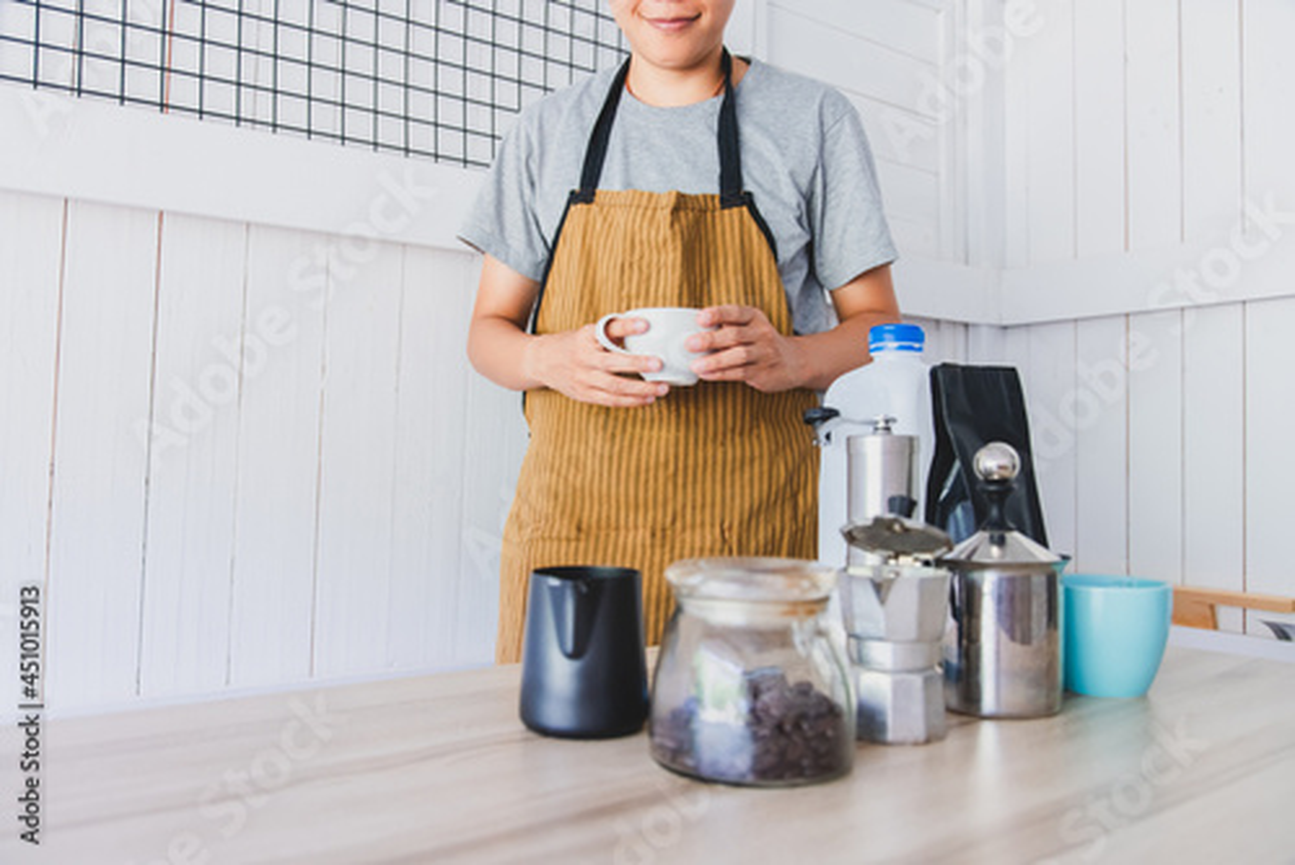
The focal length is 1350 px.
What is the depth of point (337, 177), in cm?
160.9
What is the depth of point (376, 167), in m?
1.64
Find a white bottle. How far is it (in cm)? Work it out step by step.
Pixel: (858, 415)
Edges: (822, 560), (912, 325)
Size in the image = sqrt((912 - 822)^2 + (560 - 325)^2) = 252 px
Actual size: about 21.2 cm
Depth = focal length * actual size / size in the image = 1350 * 21.2 / 252 = 113.6 cm
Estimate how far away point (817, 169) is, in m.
1.50
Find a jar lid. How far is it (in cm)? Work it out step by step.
Pixel: (752, 584)
Edges: (666, 578), (835, 584)
Size in the image = sqrt((835 - 666)^2 + (584 - 578)^2) = 169 px
Actual size: about 9.7 cm
Depth = focal length * actual size / size in the image = 1350 * 9.7 / 169 = 77.5 cm
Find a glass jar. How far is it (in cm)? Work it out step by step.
Pixel: (752, 677)
Edges: (736, 560), (767, 786)
Size in the image = sqrt((767 - 736)^2 + (786 - 560)^2) = 228 px
Actual size: about 13.0 cm
Depth = focal length * actual size / size in the image = 1350 * 13.0 / 228 = 77.0 cm
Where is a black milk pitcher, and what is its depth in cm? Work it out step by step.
Pixel: (584, 653)
Edges: (584, 568), (584, 736)
Size in the image = 736 - 568 = 168 px
Actual size: about 10.4 cm
Depth = focal length * actual size / size in the image = 1350 * 10.4 / 168 = 83.6 cm
